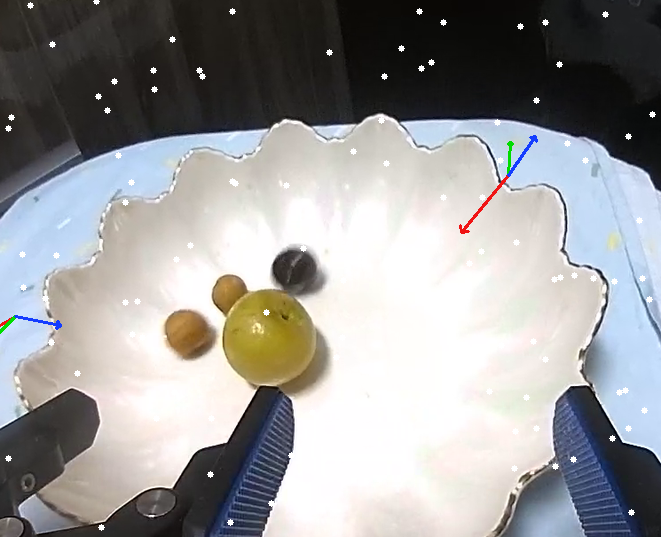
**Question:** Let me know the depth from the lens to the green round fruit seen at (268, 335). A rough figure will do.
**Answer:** 26 cm

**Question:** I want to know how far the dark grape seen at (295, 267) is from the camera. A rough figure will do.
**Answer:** 32 cm

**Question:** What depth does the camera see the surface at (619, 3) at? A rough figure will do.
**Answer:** 35 cm

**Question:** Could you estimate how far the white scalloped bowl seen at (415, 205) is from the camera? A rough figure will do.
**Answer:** 32 cm

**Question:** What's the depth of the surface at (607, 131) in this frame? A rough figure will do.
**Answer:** 44 cm

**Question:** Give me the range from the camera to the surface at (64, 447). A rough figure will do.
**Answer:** 14 cm

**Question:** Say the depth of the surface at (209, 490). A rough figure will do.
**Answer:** 9 cm

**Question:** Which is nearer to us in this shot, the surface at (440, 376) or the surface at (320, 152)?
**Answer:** the surface at (440, 376)

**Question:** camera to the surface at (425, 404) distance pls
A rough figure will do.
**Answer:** 26 cm

